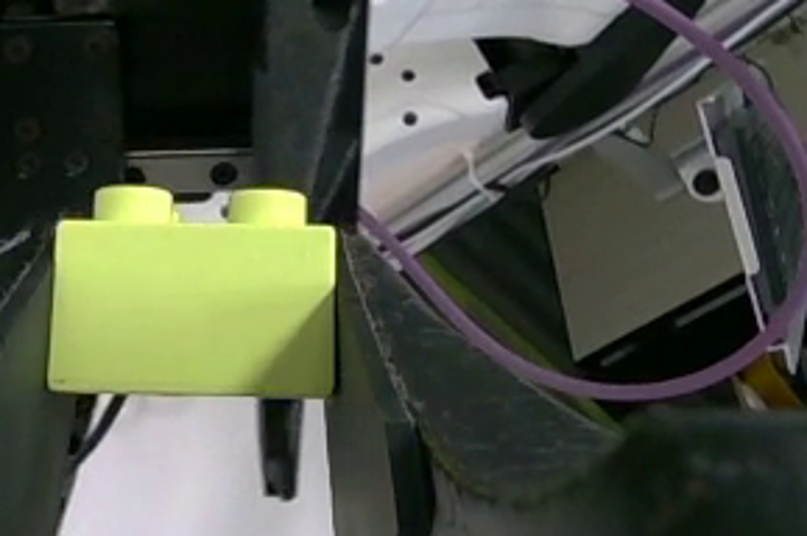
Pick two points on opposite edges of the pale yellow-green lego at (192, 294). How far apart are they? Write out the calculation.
Actual span ≈ 1.9 cm
Opposite edges: (190, 393), (194, 220)
Apparent span = √((194 - 190)² + (393 - 220)²) = 173 px
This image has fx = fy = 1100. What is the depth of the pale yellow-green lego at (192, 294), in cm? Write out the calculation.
Depth = focal length · actual span / apparent span = 1100 · 1.9 / 173 = 12.1 cm
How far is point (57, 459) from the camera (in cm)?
12.5
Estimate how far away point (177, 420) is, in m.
0.729
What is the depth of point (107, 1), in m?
0.209
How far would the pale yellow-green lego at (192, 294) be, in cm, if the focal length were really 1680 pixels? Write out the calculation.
Depth = focal length · actual span / apparent span = 1680 · 1.9 / 173 = 18.5 cm
